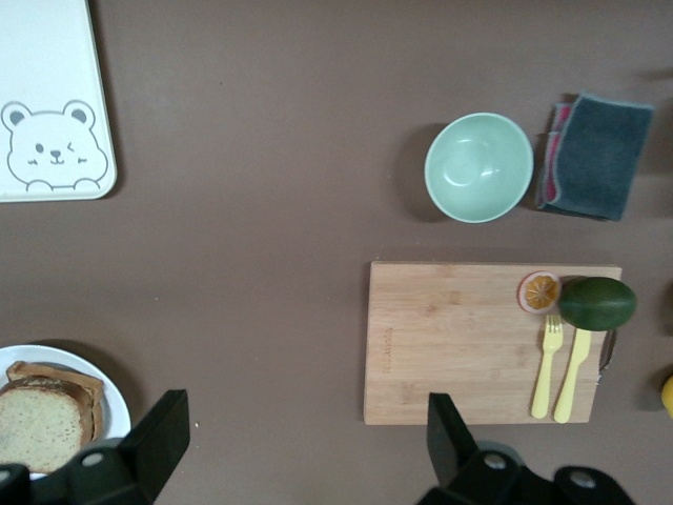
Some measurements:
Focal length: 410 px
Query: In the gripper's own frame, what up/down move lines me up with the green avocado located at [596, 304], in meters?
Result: The TCP, moving up or down in the gripper's own frame to center on the green avocado located at [596, 304], needs to go 0.035 m down.
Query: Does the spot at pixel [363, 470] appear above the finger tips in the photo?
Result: No.
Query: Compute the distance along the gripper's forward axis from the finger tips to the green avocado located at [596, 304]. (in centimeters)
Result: Something like 30.6 cm.
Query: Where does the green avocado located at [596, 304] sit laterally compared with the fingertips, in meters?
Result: Around 0.317 m right.
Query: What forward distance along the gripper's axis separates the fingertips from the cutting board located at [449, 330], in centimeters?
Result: The cutting board located at [449, 330] is 36.5 cm ahead.
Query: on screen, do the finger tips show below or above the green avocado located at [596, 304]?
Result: The finger tips appear below the green avocado located at [596, 304] in the photo.
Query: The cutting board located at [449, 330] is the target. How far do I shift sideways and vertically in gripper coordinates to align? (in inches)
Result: The sideways and vertical offset from the gripper's axis to the cutting board located at [449, 330] is 6.3 in right and 3.3 in down.
